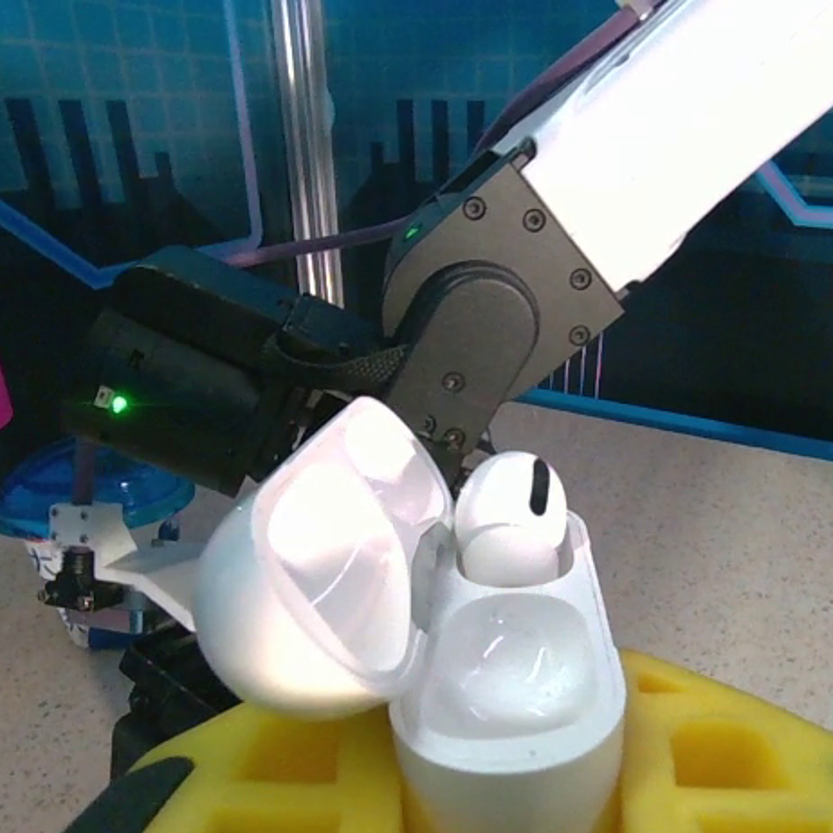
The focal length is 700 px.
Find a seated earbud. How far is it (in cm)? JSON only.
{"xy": [509, 514], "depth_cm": 8.8}
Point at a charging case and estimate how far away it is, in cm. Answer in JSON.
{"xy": [514, 723], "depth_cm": 5.6}
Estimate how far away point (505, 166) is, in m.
0.191
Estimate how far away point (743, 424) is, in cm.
73.5
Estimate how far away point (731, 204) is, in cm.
65.9
